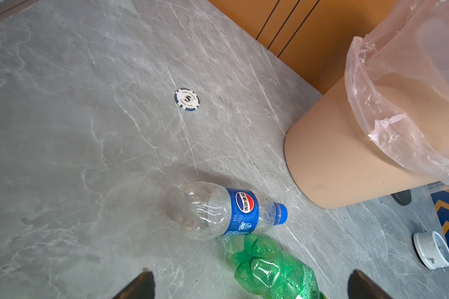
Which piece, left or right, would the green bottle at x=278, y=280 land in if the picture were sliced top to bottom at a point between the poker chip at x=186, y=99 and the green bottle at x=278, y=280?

right

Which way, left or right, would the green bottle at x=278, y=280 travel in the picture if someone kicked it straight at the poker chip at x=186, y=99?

left

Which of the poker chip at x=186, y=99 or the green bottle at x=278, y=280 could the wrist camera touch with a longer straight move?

the poker chip

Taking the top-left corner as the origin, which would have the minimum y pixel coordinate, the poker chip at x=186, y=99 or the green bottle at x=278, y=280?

the poker chip

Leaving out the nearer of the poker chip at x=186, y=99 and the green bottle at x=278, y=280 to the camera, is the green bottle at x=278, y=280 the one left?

no

